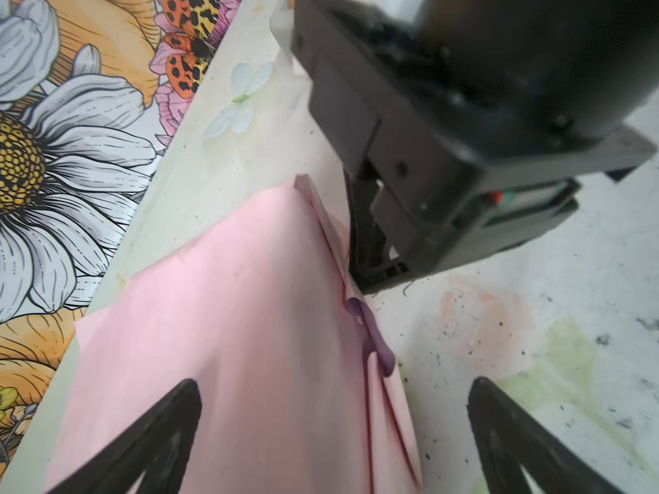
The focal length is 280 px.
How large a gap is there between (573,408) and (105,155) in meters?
0.51

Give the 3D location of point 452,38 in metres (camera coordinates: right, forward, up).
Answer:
(0.026, 0.058, 0.042)

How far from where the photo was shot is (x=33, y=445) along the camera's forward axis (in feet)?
1.14

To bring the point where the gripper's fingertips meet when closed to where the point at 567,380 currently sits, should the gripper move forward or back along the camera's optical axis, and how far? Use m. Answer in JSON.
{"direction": "forward", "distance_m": 0.027}

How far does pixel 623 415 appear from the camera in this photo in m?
0.11

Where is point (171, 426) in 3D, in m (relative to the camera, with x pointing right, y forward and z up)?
(-0.045, 0.082, -0.048)

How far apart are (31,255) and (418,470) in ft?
1.55

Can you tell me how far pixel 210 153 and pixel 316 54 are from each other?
30.5 centimetres

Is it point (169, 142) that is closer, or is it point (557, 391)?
point (557, 391)

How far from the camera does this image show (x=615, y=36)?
0.04 metres

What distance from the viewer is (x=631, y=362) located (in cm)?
11.4

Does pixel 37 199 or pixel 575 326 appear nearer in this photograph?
pixel 575 326

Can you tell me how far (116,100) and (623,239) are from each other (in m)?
0.51

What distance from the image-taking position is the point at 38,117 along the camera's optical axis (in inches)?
12.56

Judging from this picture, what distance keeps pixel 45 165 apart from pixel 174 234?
0.18 m

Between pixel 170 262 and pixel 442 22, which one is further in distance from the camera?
pixel 170 262

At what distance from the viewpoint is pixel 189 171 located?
1.119 ft

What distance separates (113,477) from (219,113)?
14.08 inches

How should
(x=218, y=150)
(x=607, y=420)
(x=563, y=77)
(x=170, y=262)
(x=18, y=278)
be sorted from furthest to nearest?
(x=18, y=278) → (x=218, y=150) → (x=170, y=262) → (x=607, y=420) → (x=563, y=77)

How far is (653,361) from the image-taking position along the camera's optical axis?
11.1 centimetres

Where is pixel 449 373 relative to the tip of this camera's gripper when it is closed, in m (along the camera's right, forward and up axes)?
(0.062, 0.051, -0.014)

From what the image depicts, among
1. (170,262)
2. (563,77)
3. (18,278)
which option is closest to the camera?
(563,77)

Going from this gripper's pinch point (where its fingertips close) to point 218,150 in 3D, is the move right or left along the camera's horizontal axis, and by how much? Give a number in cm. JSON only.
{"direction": "left", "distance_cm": 12.9}

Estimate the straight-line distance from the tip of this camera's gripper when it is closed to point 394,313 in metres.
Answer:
0.08

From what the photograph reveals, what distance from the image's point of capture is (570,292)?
13.0cm

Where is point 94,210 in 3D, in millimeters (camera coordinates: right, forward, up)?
(-319, 384, 46)

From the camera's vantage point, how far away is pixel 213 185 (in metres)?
0.31
